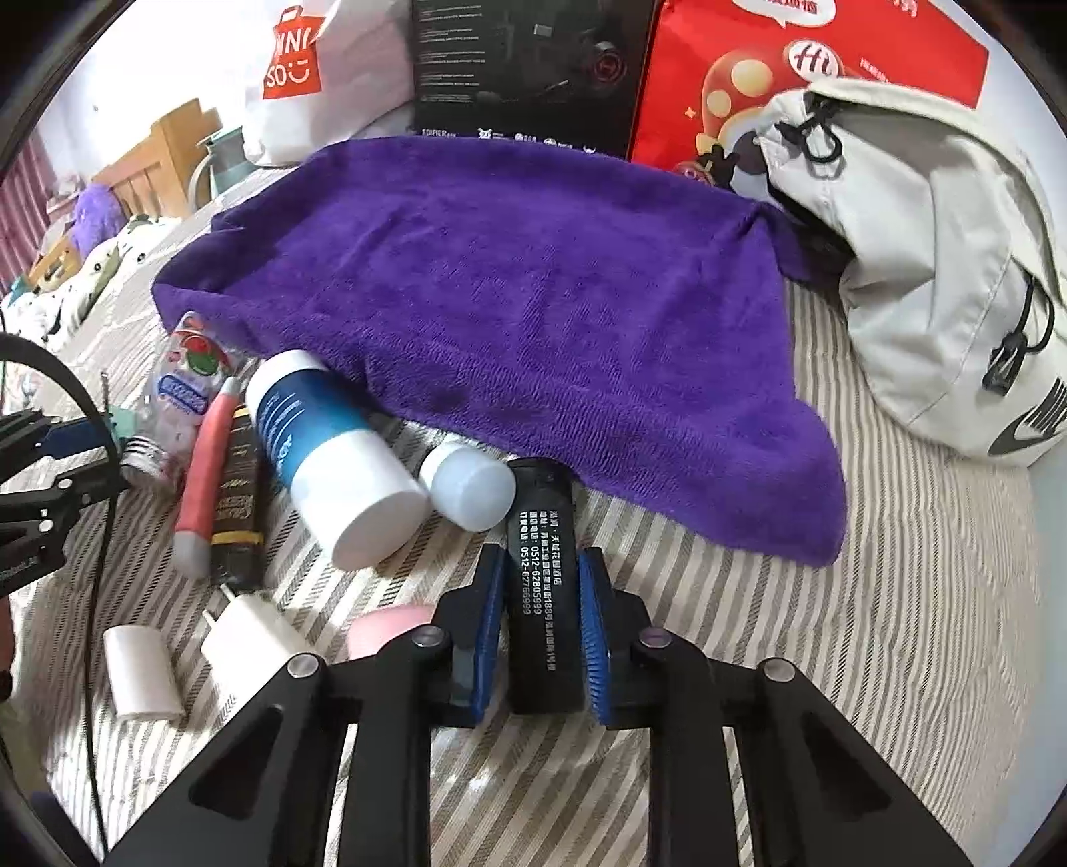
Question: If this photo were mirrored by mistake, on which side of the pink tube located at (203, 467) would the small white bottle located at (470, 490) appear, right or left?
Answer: left

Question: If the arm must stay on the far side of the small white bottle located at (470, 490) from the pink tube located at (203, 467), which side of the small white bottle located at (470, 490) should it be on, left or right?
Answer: right

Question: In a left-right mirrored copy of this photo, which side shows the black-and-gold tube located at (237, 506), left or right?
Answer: right

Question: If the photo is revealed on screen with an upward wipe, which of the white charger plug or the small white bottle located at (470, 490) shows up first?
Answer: the white charger plug

